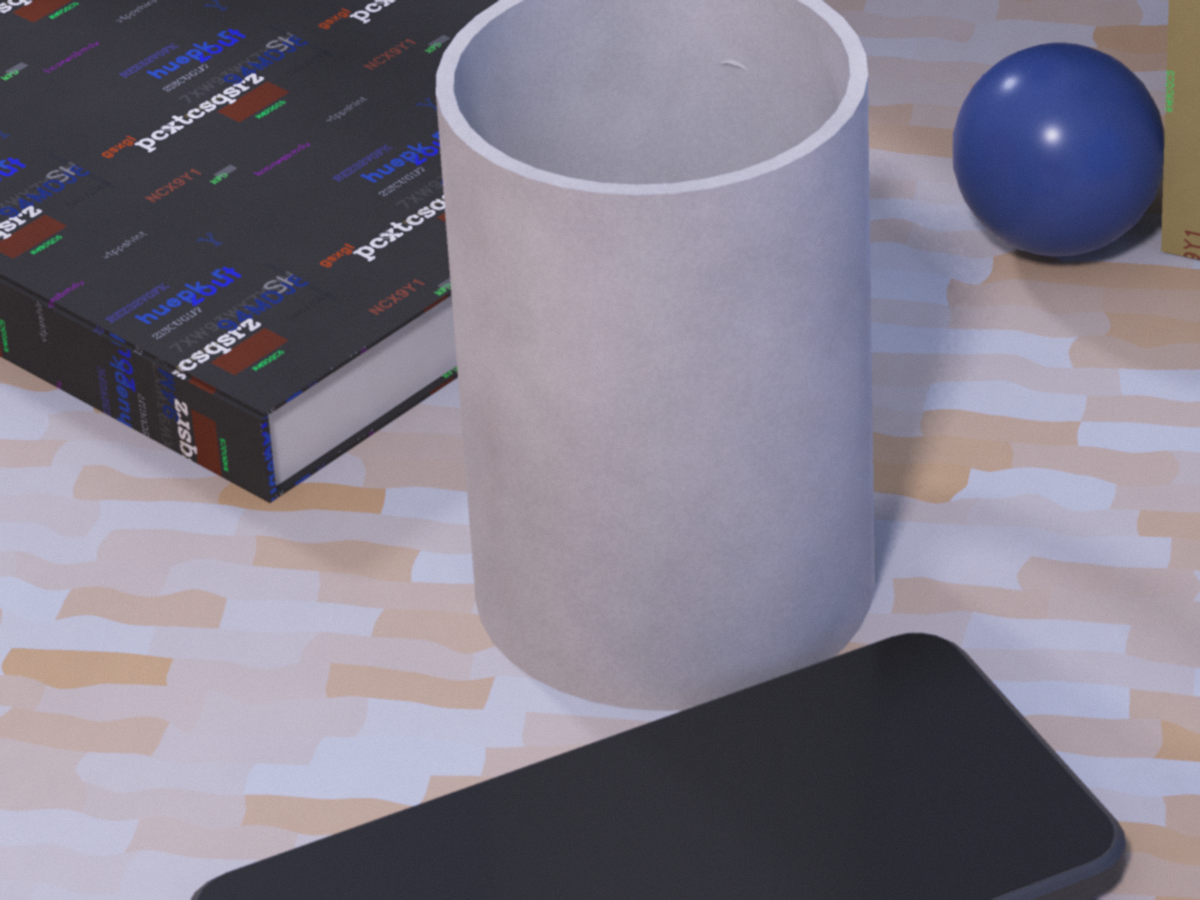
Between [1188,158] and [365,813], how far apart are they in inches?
8.96

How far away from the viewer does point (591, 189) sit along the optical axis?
79.7 centimetres

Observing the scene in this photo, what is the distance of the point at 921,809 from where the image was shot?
32.49 inches

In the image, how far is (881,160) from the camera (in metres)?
1.002

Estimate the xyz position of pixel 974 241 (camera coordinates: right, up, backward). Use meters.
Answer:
(0.076, 0.042, -0.976)

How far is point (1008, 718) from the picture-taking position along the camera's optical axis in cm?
84.4

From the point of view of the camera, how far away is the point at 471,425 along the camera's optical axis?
854mm

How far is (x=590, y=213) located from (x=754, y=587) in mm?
86

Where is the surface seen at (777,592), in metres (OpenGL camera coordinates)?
(0.032, -0.025, -0.852)

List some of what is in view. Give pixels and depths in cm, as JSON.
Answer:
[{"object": "ball", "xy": [1058, 149], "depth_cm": 94.2}]

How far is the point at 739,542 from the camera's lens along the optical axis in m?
0.842

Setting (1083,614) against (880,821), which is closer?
(880,821)

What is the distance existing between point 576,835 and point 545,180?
0.114 m

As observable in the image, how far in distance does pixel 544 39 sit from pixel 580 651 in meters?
0.109

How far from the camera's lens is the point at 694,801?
2.722 feet

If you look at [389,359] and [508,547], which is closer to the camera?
[508,547]

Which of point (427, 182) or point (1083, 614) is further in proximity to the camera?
point (427, 182)

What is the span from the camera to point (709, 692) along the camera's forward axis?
2.822 ft
